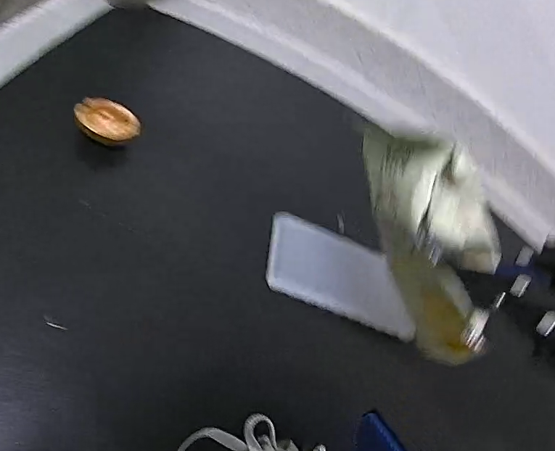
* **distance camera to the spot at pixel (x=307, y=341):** 24cm
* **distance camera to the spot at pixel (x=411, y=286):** 21cm
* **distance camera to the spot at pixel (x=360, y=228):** 32cm
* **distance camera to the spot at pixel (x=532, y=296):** 18cm
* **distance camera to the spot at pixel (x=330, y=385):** 24cm
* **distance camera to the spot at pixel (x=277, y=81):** 39cm
